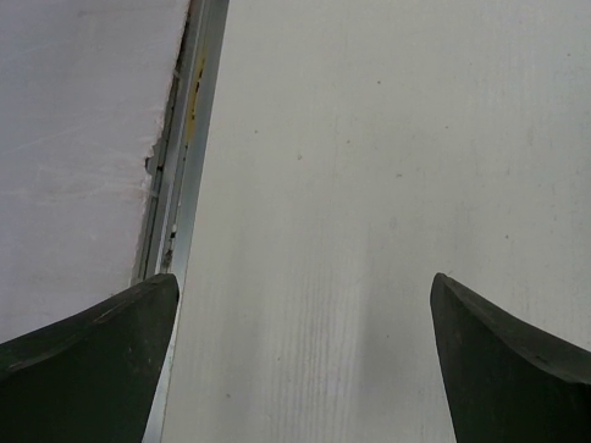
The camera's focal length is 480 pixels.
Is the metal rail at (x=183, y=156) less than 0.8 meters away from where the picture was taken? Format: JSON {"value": true}
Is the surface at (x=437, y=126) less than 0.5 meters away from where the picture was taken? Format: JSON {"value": true}
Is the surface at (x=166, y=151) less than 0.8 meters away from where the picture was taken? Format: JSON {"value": true}
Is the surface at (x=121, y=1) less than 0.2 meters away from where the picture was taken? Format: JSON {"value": false}
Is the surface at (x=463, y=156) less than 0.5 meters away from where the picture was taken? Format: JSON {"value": true}
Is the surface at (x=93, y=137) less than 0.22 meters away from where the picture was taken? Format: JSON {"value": false}
